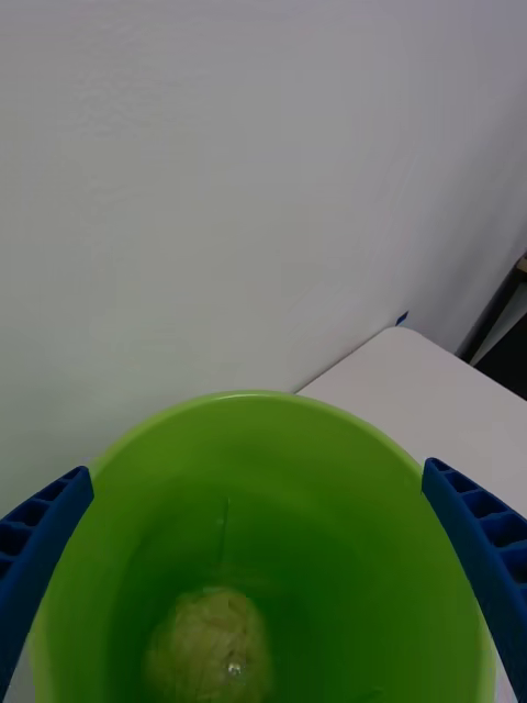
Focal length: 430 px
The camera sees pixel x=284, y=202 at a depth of 31.7 cm.
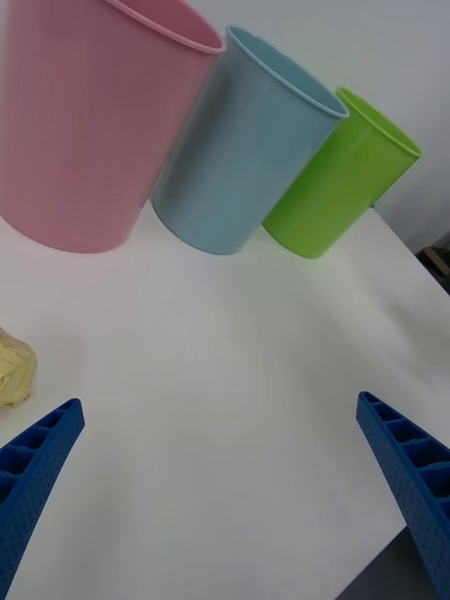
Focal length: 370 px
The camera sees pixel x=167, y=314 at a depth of 38.6 cm.
